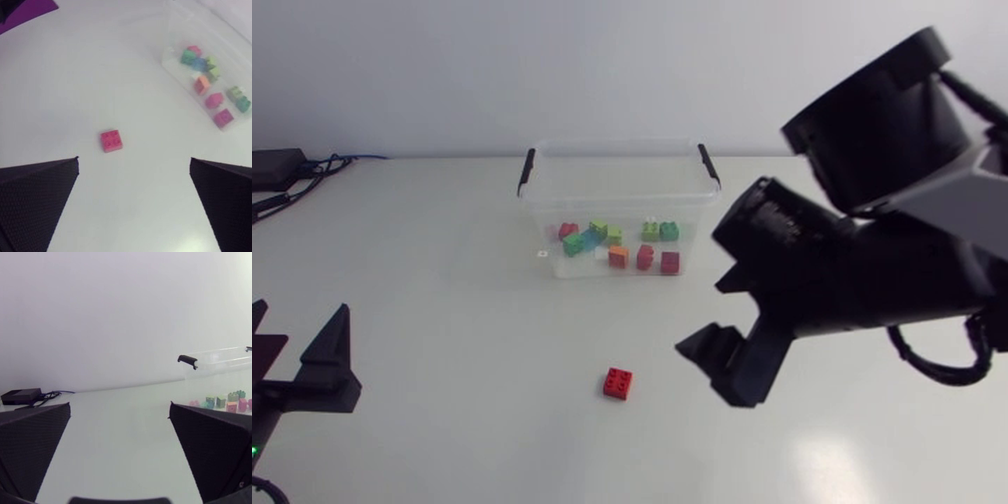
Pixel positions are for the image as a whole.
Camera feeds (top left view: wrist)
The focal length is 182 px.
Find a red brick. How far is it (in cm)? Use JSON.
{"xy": [112, 141], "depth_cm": 30.9}
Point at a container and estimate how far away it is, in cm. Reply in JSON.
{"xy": [247, 53], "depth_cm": 35.7}
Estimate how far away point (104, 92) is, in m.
0.374
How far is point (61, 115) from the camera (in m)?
0.338
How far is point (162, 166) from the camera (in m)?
0.319
